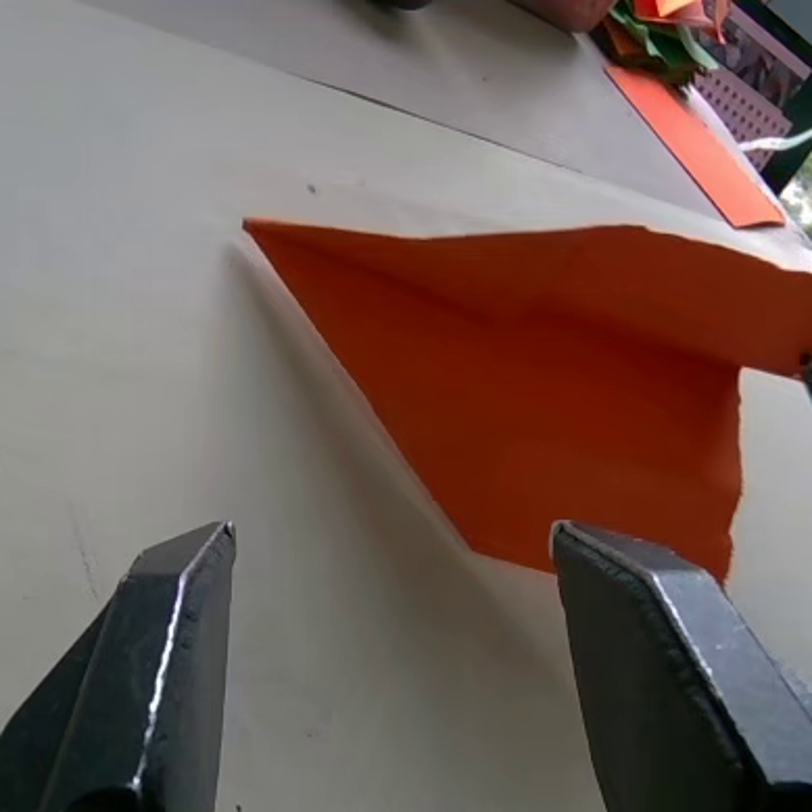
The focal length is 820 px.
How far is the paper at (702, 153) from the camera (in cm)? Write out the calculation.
Actual size ≈ 14.6 cm
Edge pixels: (634, 73), (764, 225)
Size in pixels = √((764 − 634)² + (225 − 73)²) = 200 px
Distance from the camera = focal length × actual size / size in pixels = 820 × 14.6 / 200 = 59.9 cm
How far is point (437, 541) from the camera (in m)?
0.204
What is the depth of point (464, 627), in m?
0.194
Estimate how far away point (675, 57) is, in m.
0.611
